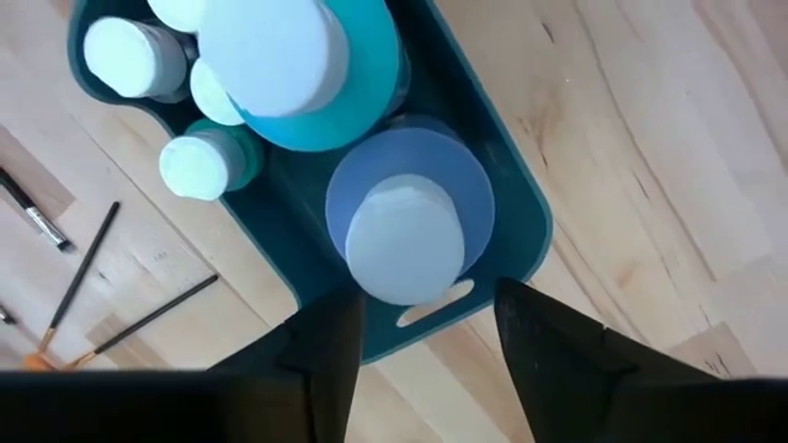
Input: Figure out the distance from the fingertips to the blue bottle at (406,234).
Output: 2.8 cm
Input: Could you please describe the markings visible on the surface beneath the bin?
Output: It has a natural wood grain with darker streaks and visible plank lines.
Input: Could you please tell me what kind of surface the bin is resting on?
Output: A light wooden surface.
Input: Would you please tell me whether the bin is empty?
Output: No, there are several white-capped containers in it.
